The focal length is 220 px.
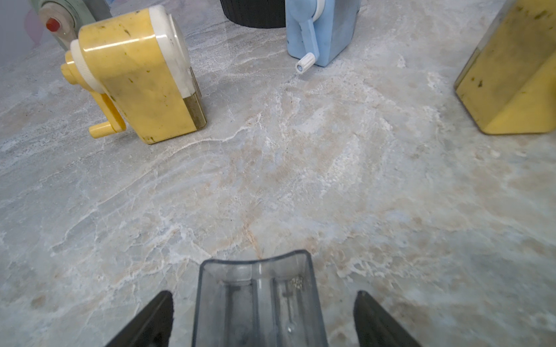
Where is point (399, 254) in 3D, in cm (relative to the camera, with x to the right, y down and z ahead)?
(7.2, 4.5, 13.5)

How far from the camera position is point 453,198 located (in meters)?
0.153

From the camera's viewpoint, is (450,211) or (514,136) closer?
(450,211)

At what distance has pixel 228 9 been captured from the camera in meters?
0.320

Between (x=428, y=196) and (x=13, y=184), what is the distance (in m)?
0.338

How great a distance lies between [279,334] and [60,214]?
18.5 centimetres

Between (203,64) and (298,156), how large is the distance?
0.590 feet

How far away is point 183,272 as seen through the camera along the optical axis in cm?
13.6

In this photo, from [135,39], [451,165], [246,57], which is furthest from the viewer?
[246,57]

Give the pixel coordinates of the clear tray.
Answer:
(258, 321)

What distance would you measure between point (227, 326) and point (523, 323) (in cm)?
14.7

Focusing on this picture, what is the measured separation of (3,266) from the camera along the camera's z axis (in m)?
0.144

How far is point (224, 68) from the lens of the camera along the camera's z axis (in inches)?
10.32

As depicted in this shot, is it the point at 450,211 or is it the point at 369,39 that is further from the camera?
the point at 369,39

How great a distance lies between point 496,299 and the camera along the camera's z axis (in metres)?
0.120

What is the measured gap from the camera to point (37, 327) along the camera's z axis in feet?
0.402

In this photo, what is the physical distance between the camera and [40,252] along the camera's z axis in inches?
5.84

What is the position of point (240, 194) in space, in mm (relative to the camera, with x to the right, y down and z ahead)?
(-29, 15, 165)
